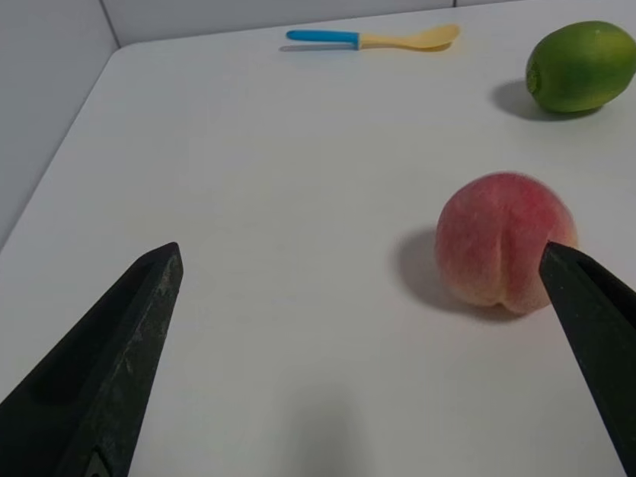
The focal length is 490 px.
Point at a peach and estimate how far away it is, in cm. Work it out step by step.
Position in the image: (501, 238)
Endpoints: (472, 304), (534, 178)
Span in the image = sqrt((534 - 472)^2 + (304 - 178)^2) = 140 px
True span: about 7.2 cm
Distance from the camera = focal length * true span / span in the image = 490 * 7.2 / 140 = 25.2 cm
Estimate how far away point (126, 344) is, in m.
0.087
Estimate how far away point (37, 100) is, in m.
0.410
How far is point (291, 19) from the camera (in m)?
0.554
